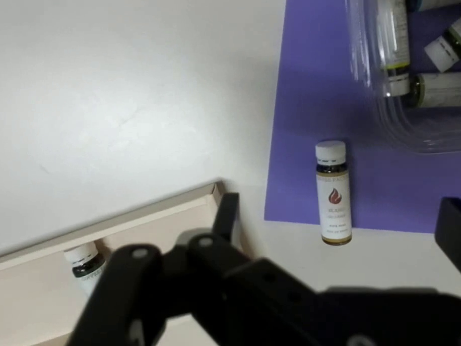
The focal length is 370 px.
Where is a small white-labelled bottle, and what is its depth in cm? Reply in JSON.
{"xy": [333, 178], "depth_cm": 26.8}
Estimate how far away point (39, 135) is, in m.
0.275
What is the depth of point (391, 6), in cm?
23.6
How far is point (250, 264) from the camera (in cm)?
9.7
